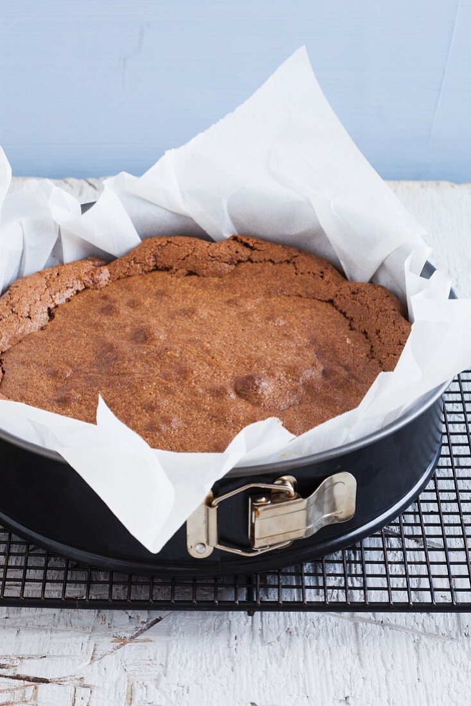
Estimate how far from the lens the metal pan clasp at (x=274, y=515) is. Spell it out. Sixty-six centimetres.
